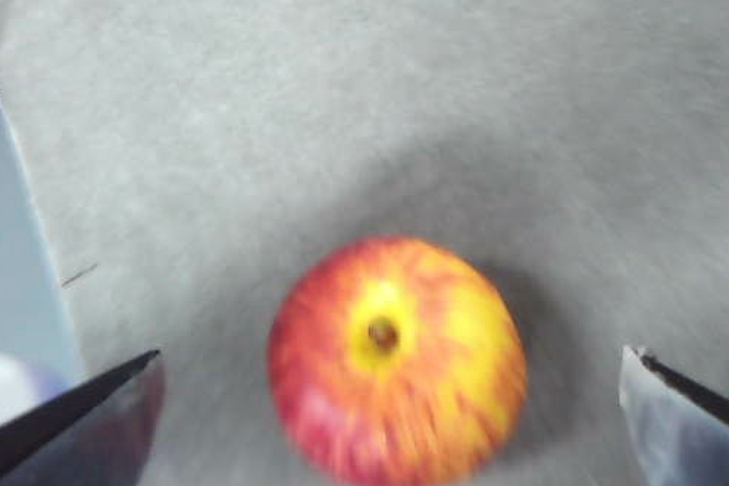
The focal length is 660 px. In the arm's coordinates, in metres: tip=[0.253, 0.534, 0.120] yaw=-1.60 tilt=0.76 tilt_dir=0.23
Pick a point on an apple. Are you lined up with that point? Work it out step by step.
Apple: at (397, 363)
Spot straight below the gripper: (437, 394)
Offset right in the picture ≈ -0.010 m
Offset up in the picture ≈ 0.008 m
Picture right, in the arm's axes = (cos(yaw), sin(yaw)) = (cos(-1.60), sin(-1.60)) = (-0.029, -1.000)
Picture up, in the arm's axes = (-sin(yaw), cos(yaw)) = (1.000, -0.029)
Move = offset right × picture right + offset up × picture up = -0.010 × (-0.029, -1.000) + 0.008 × (1.000, -0.029) = (0.008, 0.010) m
Target = tip + move = (0.253, 0.534) + (0.008, 0.010) = (0.261, 0.544) m
Length of the move = √(0.008² + 0.010²) = 0.013 m
Lined up (within 0.02 m)? 0.013 < 0.02, so yes
